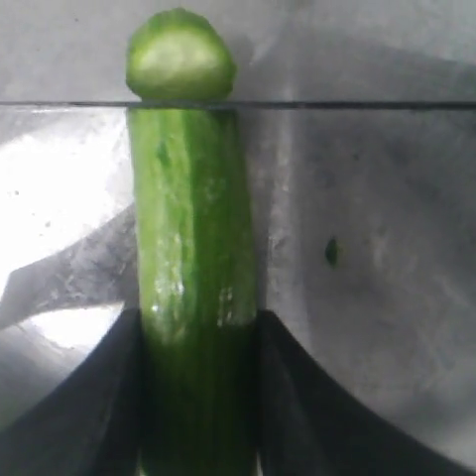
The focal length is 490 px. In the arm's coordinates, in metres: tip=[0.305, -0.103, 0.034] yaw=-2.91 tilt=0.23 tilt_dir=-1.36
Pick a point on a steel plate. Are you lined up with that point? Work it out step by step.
Steel plate: at (393, 297)
Where the gripper would land: (198, 345)
Error right in the image ~ 0.052 m
Error up in the image ~ 0.008 m
Image right, in the arm's axes = (cos(yaw), sin(yaw)) = (cos(-2.91), sin(-2.91)) = (-0.973, -0.230)
Image up, in the arm's axes = (-sin(yaw), cos(yaw)) = (0.230, -0.973)
Move = error right * image right + error up * image up = 0.052 * (-0.973, -0.230) + 0.008 * (0.230, -0.973) = (-0.049, -0.020) m
New position = tip + move = (0.305, -0.103) + (-0.049, -0.020) = (0.256, -0.123) m
Length of the move = sqrt((-0.049)**2 + (-0.020)**2) = 0.053 m
Lined up (within 0.02 m)? 0.053 >= 0.02, so no
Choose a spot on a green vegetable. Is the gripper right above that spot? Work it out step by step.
Green vegetable: at (193, 247)
Where the gripper would land: (198, 345)
Error right in the image ~ 0.000 m
Error up in the image ~ 0.029 m
Image right, in the arm's axes = (cos(yaw), sin(yaw)) = (cos(-2.91), sin(-2.91)) = (-0.973, -0.230)
Image up, in the arm's axes = (-sin(yaw), cos(yaw)) = (0.230, -0.973)
Move = error right * image right + error up * image up = 0.000 * (-0.973, -0.230) + 0.029 * (0.230, -0.973) = (0.007, -0.028) m
New position = tip + move = (0.305, -0.103) + (0.007, -0.028) = (0.312, -0.131) m
Length of the move = sqrt(0.007**2 + (-0.028)**2) = 0.029 m
Lined up (within 0.02 m)? 0.029 >= 0.02, so no
